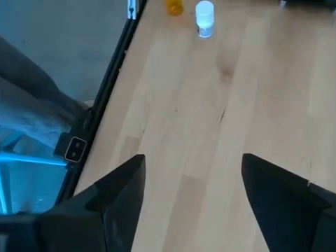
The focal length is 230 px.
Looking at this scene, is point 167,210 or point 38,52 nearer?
point 167,210

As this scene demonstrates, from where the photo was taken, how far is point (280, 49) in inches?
17.26

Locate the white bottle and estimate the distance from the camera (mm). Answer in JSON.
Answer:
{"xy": [204, 18], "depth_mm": 421}

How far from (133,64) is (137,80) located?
0.04 meters

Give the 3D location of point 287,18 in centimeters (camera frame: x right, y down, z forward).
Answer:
(24.9, -22.4, 45.4)

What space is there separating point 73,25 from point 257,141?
1538mm

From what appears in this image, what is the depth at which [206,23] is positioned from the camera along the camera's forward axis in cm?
43.6

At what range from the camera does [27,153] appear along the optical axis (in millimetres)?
1351

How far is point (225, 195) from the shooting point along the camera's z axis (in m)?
0.39

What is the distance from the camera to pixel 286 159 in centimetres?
38.2

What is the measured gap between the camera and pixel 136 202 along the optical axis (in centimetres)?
8.4

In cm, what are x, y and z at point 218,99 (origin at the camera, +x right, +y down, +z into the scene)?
(9.8, -5.1, 43.4)

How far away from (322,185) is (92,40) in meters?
1.46

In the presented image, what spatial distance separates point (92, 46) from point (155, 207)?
129.1 cm

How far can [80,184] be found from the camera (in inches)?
17.28

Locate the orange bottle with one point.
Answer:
(174, 7)

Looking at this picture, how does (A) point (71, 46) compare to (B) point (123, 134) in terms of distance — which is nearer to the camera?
(B) point (123, 134)

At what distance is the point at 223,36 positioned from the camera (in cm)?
47.0

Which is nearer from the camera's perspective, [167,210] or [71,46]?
[167,210]
